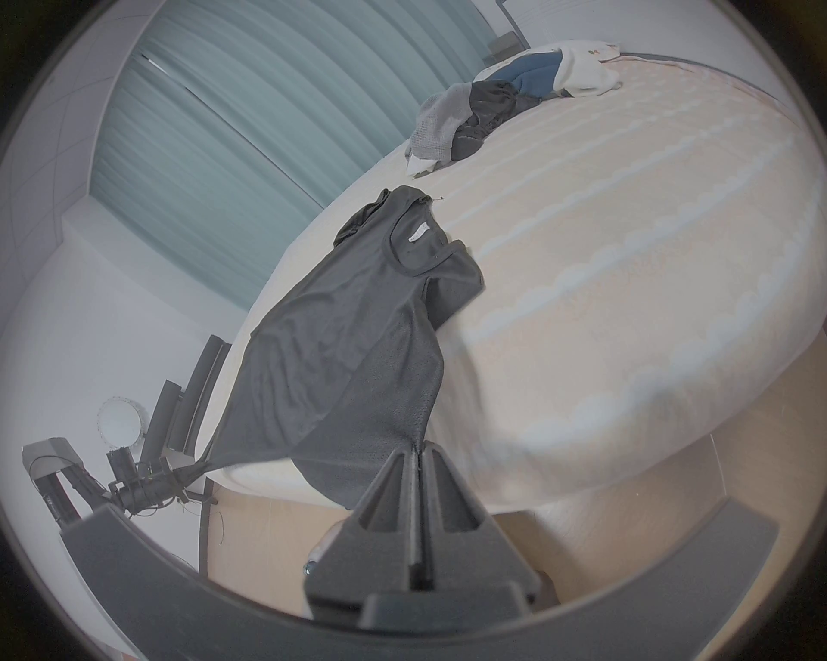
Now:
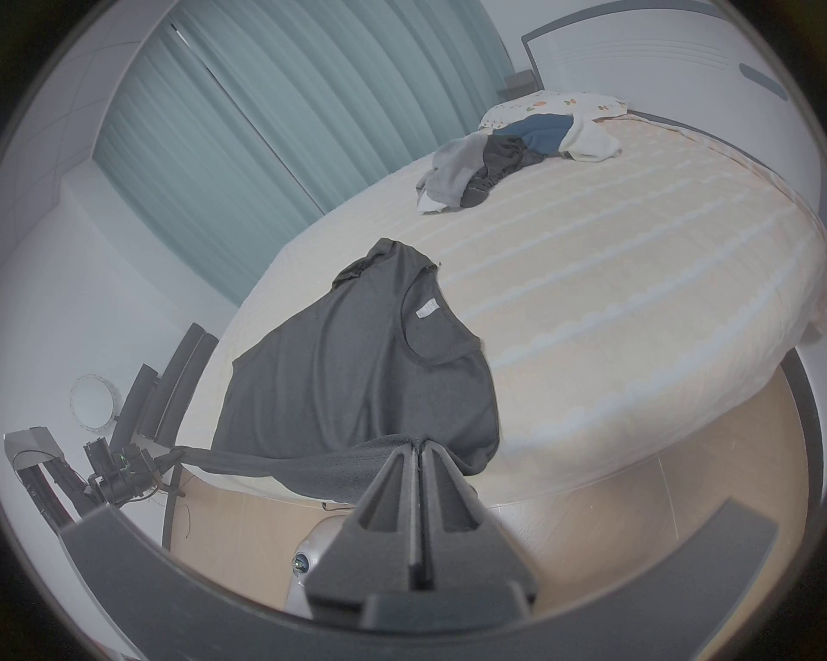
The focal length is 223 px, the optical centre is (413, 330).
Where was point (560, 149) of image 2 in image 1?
[555, 87]
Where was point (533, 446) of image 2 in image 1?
[578, 440]
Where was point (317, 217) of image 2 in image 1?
[318, 212]
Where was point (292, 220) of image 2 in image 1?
[294, 220]
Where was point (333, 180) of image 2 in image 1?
[329, 173]
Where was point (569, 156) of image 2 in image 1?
[566, 94]
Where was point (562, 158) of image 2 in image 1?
[559, 98]
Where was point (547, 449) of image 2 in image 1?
[600, 443]
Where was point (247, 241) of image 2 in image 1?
[253, 247]
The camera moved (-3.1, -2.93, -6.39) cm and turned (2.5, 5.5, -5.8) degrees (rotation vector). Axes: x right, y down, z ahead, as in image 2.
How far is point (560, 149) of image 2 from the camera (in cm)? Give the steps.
Same point in image 1: (555, 87)
Lens distortion: too large to triangulate
Estimated depth ≈ 36.4 cm
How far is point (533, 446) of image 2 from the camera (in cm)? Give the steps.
Same point in image 1: (578, 440)
Lens distortion: too large to triangulate
Estimated depth ≈ 15.6 cm
